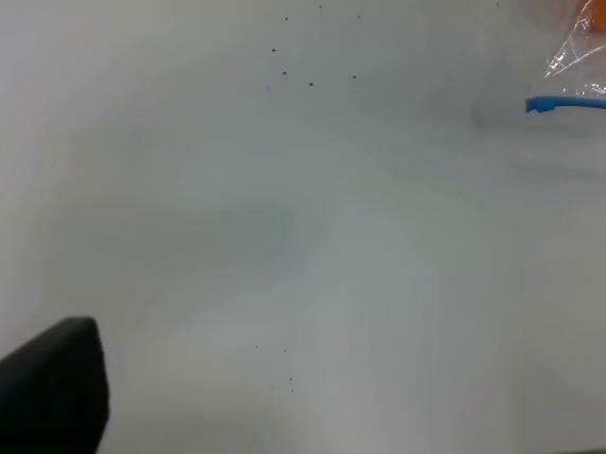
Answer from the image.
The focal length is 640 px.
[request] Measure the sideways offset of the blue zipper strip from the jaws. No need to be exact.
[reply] It's 135 millimeters to the right.
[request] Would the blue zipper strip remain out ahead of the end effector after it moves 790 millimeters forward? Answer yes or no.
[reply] no
